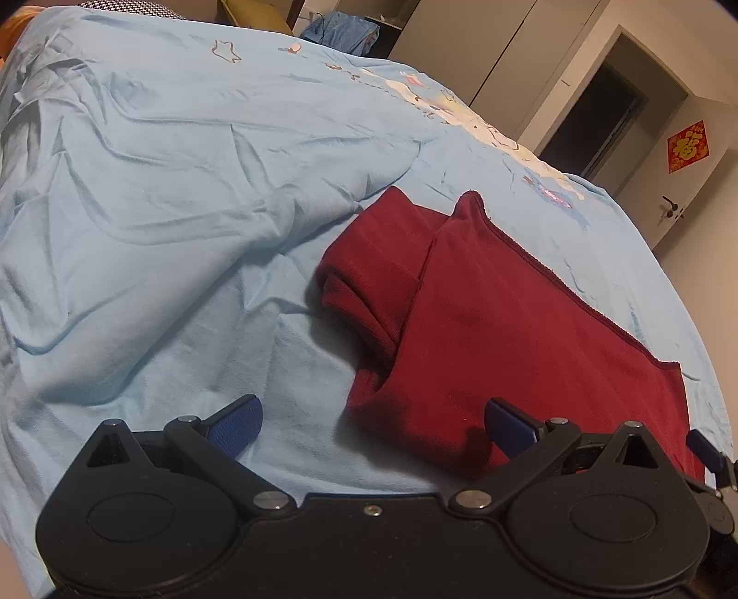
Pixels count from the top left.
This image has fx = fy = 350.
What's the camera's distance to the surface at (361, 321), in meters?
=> It's 0.167 m away.
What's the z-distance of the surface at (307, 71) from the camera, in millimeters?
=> 630 mm, roughly.
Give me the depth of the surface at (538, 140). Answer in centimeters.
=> Around 240.1 cm.
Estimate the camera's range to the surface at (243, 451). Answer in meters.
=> About 0.117 m.
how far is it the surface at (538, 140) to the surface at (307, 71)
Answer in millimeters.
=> Straight line: 2515 mm.
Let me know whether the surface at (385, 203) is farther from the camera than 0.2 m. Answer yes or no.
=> Yes
